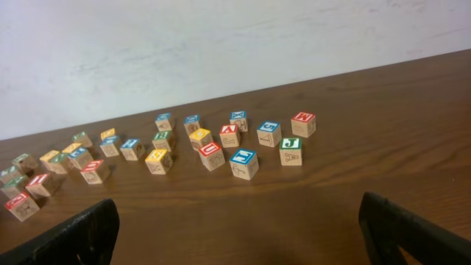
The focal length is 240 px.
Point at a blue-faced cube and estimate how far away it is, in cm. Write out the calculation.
Location: (133, 150)
Endpoints: (123, 155), (142, 143)
Size in the image = sqrt((142 - 123)^2 + (155 - 143)^2) = 22 px
Physical size ≈ 4.1 cm
Depth = focal length * physical size / size in the image = 240 * 4.1 / 22 = 44.7 cm
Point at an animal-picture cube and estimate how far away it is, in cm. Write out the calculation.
Location: (268, 132)
Endpoints: (268, 121), (268, 146)
Size in the image = 146 - 121 = 25 px
Physical size ≈ 4.1 cm
Depth = focal length * physical size / size in the image = 240 * 4.1 / 25 = 39.4 cm
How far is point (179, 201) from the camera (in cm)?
34.3
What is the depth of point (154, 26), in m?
0.543
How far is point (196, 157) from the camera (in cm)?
42.5
